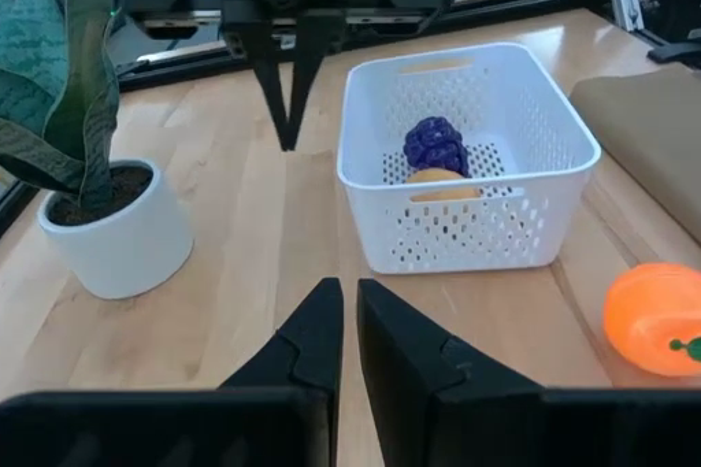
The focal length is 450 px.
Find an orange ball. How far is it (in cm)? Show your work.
Pixel: (668, 318)
Opposite edges: (669, 263), (669, 375)
Span in the image = 375 − 263 = 112 px
True span ≈ 5.6 cm
Distance = focal length × true span / span in the image = 450 × 5.6 / 112 = 22.5 cm
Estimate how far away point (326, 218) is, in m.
0.380
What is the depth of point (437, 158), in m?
0.360
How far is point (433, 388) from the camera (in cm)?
6.0
